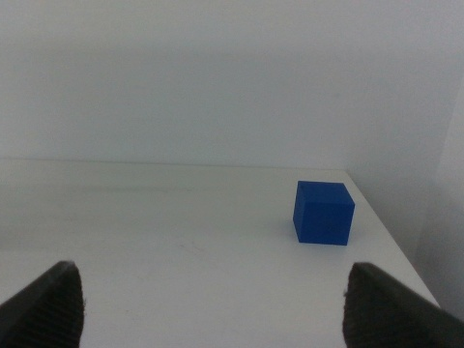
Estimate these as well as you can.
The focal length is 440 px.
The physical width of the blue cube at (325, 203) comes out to 62 millimetres.
